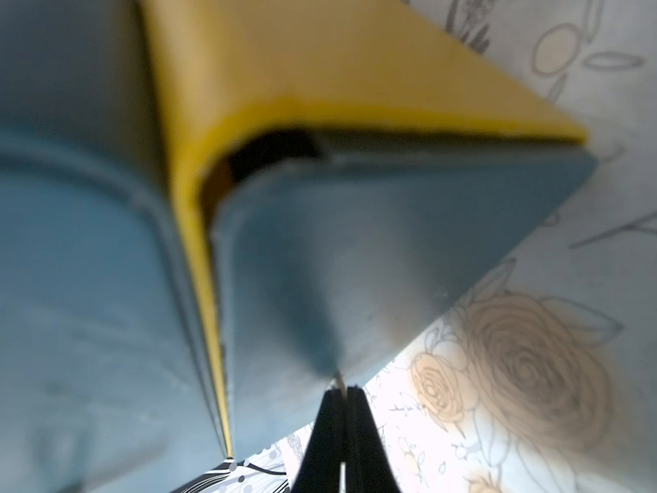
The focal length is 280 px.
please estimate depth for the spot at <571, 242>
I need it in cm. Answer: Its depth is about 6.2 centimeters.
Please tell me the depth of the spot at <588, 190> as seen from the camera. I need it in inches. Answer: Roughly 2.3 inches from the viewpoint.
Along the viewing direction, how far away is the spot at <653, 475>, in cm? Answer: The spot at <653, 475> sits about 5.5 centimeters away.
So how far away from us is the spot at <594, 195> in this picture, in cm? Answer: Close to 5.7 centimeters.
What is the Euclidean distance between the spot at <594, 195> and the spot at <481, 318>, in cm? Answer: roughly 4.5 centimeters
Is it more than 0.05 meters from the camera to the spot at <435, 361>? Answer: Yes.
